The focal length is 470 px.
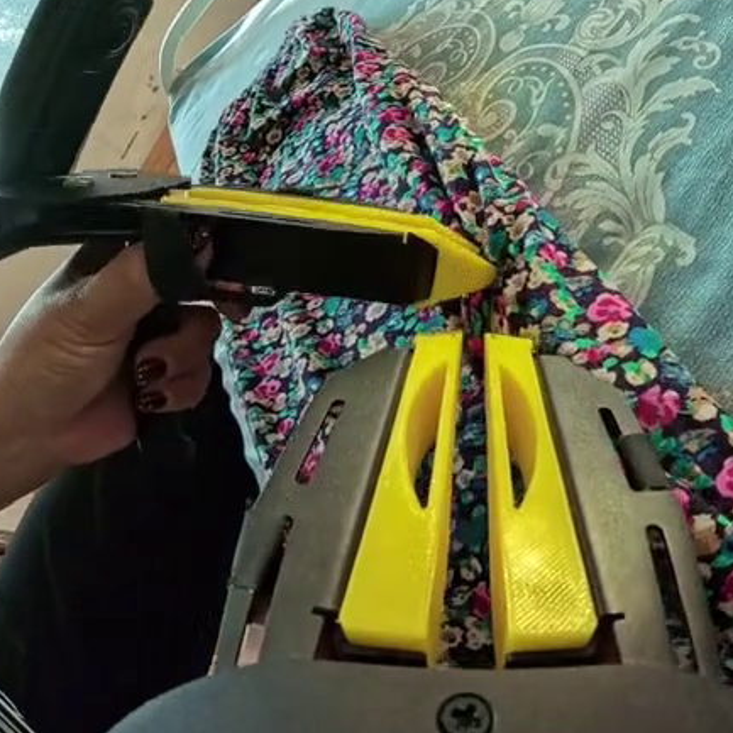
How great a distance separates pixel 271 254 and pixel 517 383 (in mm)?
84

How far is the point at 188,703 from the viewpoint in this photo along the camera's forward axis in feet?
0.161

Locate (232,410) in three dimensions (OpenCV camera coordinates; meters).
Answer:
(-0.093, 0.030, 0.325)

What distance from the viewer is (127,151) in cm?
250.6

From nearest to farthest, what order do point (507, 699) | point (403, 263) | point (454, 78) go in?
point (507, 699) < point (403, 263) < point (454, 78)

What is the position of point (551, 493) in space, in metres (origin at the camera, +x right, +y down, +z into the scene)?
(0.031, 0.022, 0.074)

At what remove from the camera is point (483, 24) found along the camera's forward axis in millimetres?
261

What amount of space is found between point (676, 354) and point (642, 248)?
0.046 meters

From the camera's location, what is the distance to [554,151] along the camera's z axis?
0.654 feet

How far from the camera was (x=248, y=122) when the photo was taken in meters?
0.387

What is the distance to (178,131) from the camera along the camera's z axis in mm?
647

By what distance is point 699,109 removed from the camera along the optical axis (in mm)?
152

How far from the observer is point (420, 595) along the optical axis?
0.064 m

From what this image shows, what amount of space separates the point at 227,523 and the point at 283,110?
31.7cm

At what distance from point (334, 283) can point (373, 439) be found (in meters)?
0.070

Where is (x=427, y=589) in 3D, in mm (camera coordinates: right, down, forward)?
(8, 32, 64)

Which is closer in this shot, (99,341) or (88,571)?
(99,341)

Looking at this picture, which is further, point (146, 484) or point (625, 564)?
point (146, 484)

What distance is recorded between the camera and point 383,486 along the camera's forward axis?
0.080 m

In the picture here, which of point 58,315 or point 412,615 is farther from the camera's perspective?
point 58,315

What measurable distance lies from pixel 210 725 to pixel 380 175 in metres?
0.245

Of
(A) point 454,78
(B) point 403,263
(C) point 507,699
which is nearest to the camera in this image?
(C) point 507,699

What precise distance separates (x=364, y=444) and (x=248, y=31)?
2.461 feet
